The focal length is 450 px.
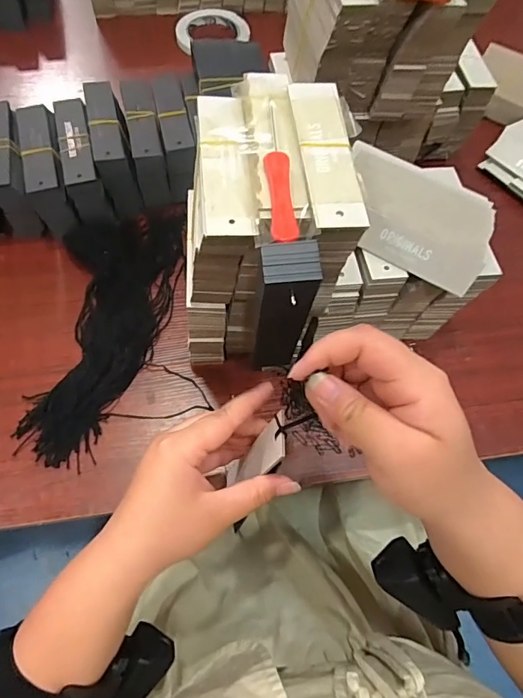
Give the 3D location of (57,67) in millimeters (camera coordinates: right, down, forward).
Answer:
(-299, -410, 637)

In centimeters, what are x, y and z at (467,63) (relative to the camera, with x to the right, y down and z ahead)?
(22.8, -31.7, 52.1)

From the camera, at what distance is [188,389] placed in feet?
1.430

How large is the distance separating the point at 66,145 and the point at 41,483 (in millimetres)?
342

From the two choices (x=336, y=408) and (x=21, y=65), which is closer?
(x=336, y=408)

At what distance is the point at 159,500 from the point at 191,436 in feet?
0.138

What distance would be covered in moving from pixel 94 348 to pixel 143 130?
0.249 meters

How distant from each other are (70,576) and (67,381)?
186 mm

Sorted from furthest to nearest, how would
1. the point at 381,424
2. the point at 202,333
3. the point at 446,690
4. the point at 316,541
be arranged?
the point at 316,541 > the point at 202,333 > the point at 446,690 > the point at 381,424

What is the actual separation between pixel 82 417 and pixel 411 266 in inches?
12.57

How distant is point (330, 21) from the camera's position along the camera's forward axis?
1.256 feet

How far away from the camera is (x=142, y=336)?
1.469 feet

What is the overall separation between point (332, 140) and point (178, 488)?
24.1 cm

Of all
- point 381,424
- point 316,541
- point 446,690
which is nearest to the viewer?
point 381,424

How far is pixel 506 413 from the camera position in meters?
0.460

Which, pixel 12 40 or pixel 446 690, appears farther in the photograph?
pixel 12 40

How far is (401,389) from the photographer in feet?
0.734

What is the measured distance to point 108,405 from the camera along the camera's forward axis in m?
0.416

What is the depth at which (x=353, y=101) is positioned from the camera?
453mm

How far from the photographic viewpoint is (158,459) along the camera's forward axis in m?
0.272

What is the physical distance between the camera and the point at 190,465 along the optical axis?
0.902 ft

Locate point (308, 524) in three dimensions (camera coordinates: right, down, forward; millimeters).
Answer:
(60, 233, 600)

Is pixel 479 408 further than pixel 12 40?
No
